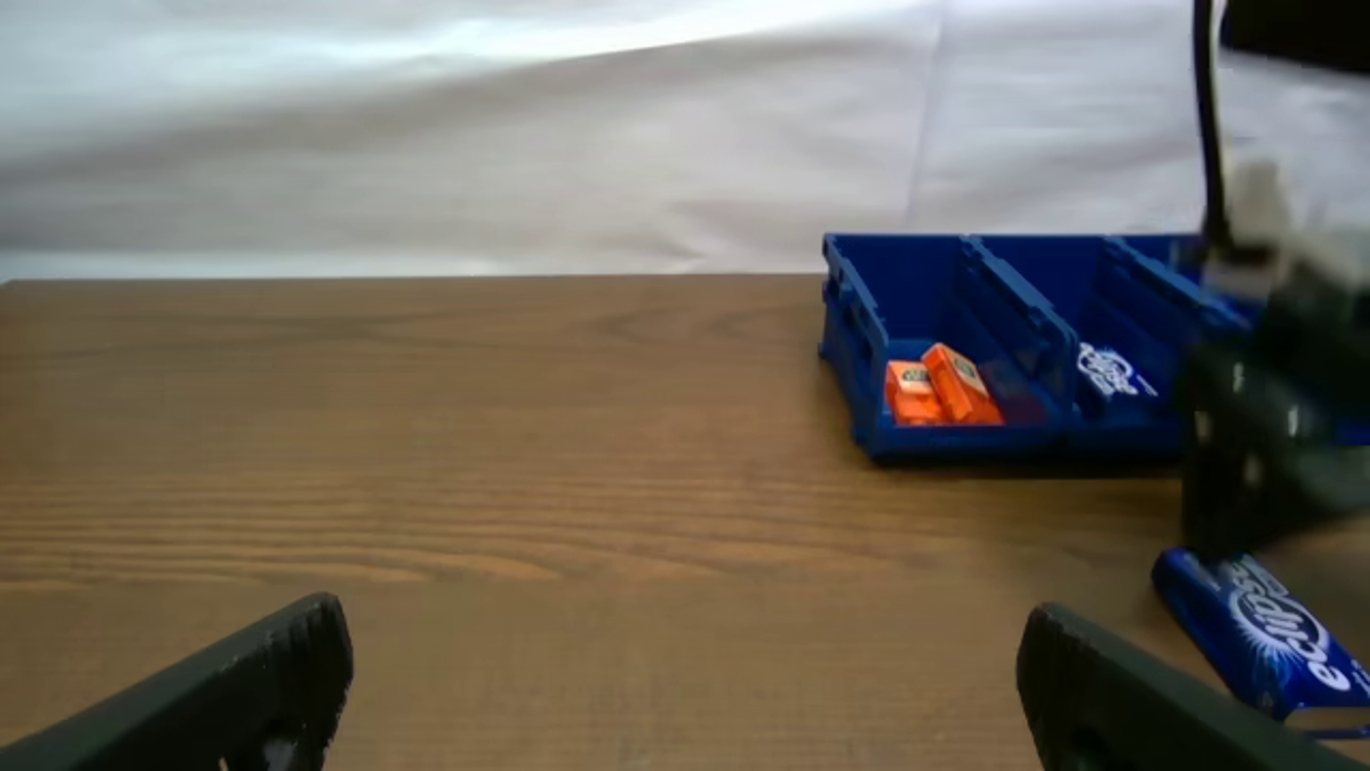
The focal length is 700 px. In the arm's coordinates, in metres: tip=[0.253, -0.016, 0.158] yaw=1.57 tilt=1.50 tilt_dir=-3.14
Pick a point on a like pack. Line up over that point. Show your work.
Like pack: pixel (1107, 369)
Going straight down, the gripper lands: below the image
Offset right in the image ≈ 0.244 m
Offset up in the image ≈ 0.311 m
Image right, in the arm's axes = (cos(yaw), sin(yaw)) = (cos(1.57), sin(1.57)) = (0.001, 1.000)
Image up, in the arm's axes = (-sin(yaw), cos(yaw)) = (-1.000, 0.001)
Move = offset right × image right + offset up × image up = 0.244 × (0.001, 1.000) + 0.311 × (-1.000, 0.001) = (-0.311, 0.244) m
New position = tip + move = (0.253, -0.016) + (-0.311, 0.244) = (-0.058, 0.228) m
Length of the move = √((-0.311)² + 0.244²) = 0.395 m
Lined up already (within 0.02 m)? 0.395 ≥ 0.02, so no
